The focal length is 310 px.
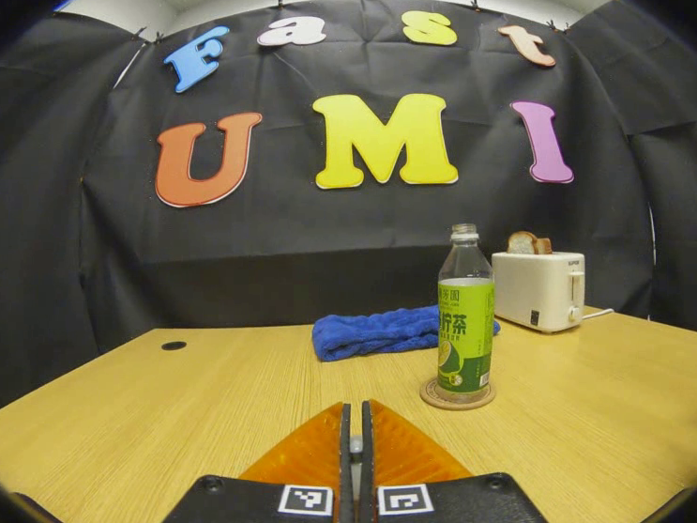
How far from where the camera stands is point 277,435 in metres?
0.233

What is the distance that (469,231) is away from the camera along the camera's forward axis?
0.273 metres

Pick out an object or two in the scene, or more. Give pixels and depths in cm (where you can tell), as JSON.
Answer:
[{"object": "green-labelled water bottle", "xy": [464, 315]}, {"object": "round coaster", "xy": [457, 396], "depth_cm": 26.8}, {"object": "white toaster", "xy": [539, 290], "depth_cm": 44.6}, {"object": "folded blue towel", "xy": [377, 333], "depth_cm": 45.6}]

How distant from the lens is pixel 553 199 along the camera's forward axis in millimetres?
637

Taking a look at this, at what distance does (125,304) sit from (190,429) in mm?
587

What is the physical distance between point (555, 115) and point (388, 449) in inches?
38.74

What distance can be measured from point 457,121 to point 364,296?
0.554 metres

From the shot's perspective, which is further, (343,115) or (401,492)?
(343,115)

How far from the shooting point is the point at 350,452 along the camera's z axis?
0.305 ft

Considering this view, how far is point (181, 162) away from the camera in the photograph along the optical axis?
2.176 feet

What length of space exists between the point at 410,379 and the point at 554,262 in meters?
0.329

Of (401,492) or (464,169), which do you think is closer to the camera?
(401,492)

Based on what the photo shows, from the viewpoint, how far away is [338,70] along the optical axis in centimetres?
68.0

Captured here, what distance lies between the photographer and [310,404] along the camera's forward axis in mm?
298

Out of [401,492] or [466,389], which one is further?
[466,389]

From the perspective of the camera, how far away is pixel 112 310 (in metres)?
0.618

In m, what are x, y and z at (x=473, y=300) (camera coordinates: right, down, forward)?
(0.115, 0.040, 0.257)

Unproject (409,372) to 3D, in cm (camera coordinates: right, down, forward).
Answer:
(8.2, 16.8, 37.1)
